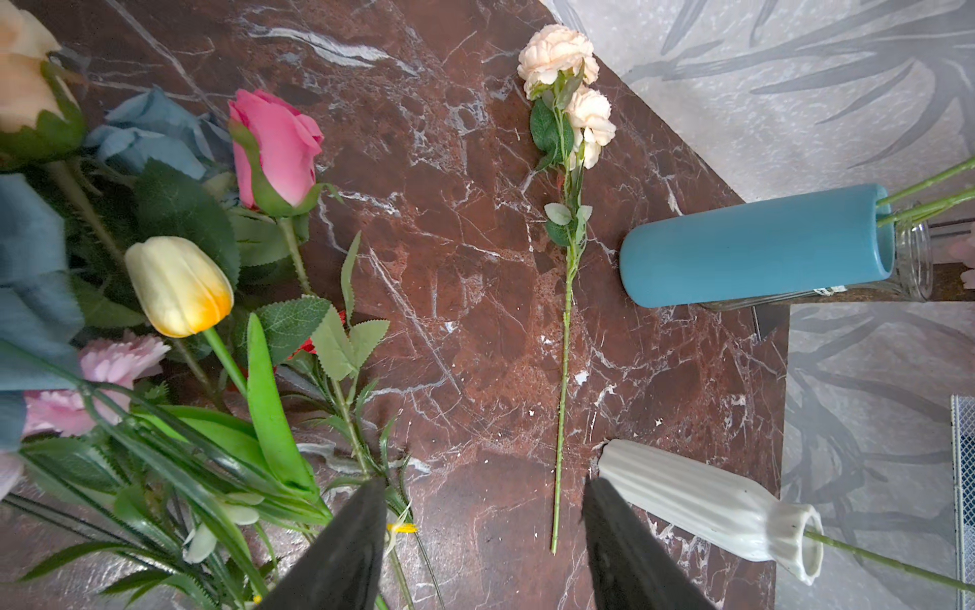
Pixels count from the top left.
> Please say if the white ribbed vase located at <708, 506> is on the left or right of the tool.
Right
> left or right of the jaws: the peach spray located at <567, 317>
Right
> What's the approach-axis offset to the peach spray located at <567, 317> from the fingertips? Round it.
10 inches
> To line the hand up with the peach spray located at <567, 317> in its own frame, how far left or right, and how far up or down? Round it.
Right: 4 inches, down: 4 inches
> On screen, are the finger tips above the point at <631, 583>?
Yes
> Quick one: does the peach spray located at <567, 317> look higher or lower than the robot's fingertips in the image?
Higher
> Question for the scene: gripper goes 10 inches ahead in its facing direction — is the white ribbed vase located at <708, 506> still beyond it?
No
